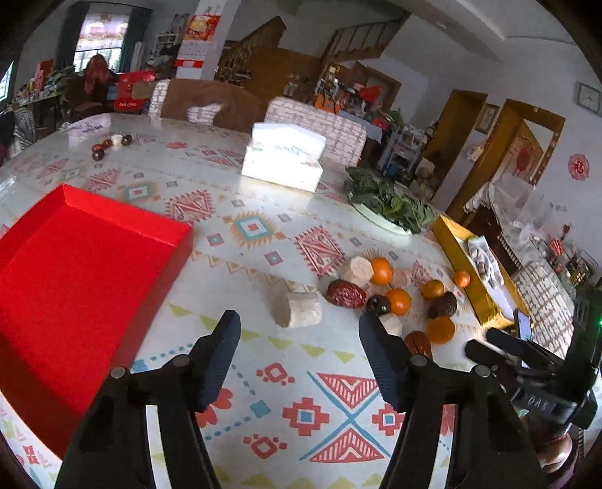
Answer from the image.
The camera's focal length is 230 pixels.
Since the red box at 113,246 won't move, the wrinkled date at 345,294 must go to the left in the image to meet it.
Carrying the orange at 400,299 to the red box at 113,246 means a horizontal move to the left in the frame.
